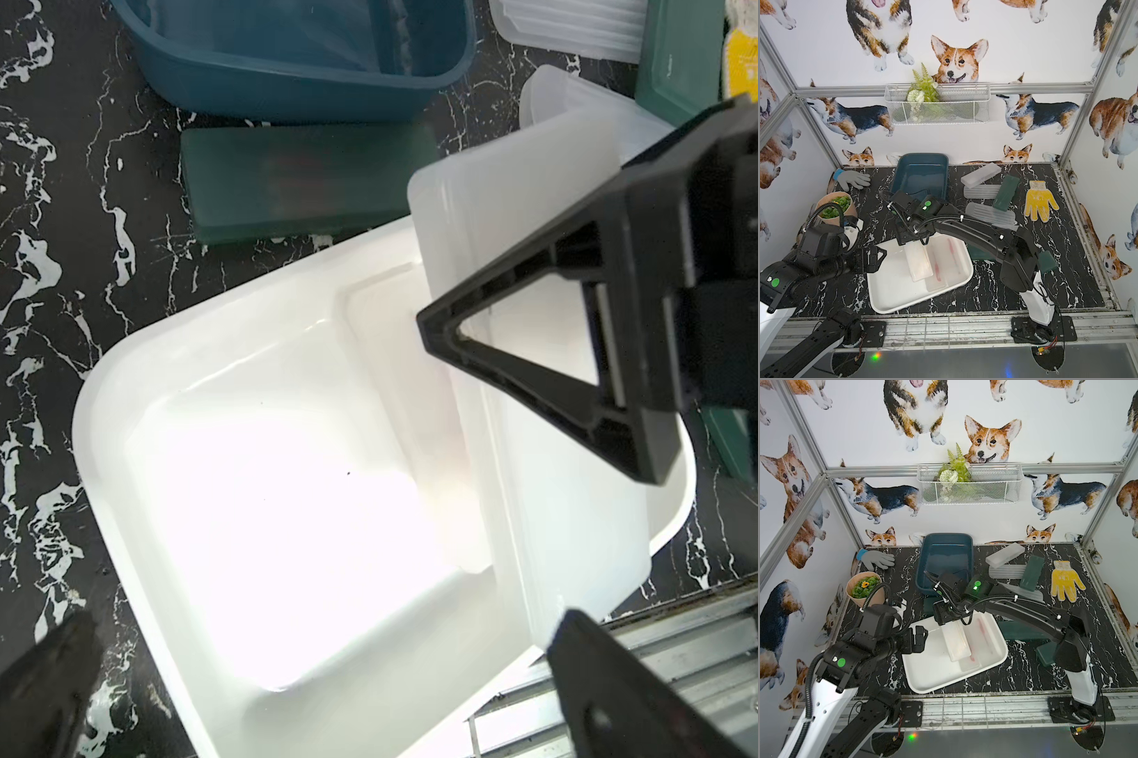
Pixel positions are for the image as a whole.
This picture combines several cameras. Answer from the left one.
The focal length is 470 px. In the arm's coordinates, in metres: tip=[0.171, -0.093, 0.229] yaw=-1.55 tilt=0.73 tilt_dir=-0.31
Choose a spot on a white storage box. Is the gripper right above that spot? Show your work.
White storage box: pixel (126, 428)
Going straight down, the gripper lands at: (236, 531)
Offset right in the picture ~ -0.068 m
Offset up in the picture ~ 0.058 m
Picture right, in the arm's axes = (cos(yaw), sin(yaw)) = (cos(-1.55), sin(-1.55)) = (0.021, -1.000)
Picture up, in the arm's axes = (-sin(yaw), cos(yaw)) = (1.000, 0.021)
Move = offset right * picture right + offset up * picture up = -0.068 * (0.021, -1.000) + 0.058 * (1.000, 0.021) = (0.057, 0.069) m
New position = tip + move = (0.171, -0.093) + (0.057, 0.069) = (0.228, -0.024) m
Distance to move = sqrt(0.057**2 + 0.069**2) = 0.089 m
Lined up (within 0.02 m)? 0.089 >= 0.02, so no
